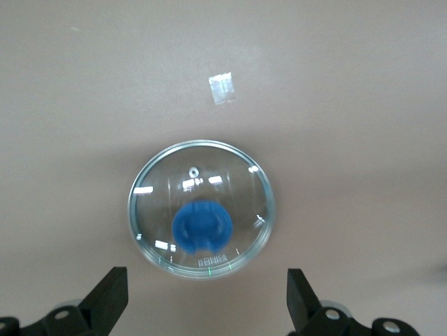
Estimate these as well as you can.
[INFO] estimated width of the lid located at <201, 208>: 17.3cm
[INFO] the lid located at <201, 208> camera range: 26.7cm
